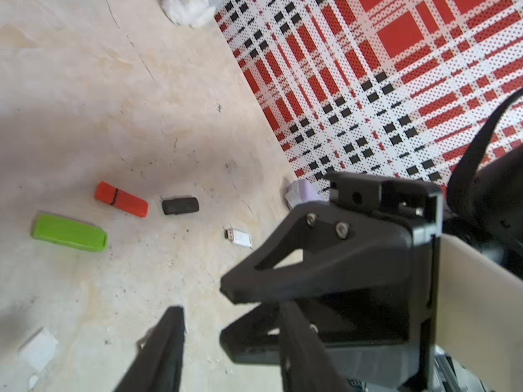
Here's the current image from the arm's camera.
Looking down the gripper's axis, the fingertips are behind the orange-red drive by 17 centimetres.
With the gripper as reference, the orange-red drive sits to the left.
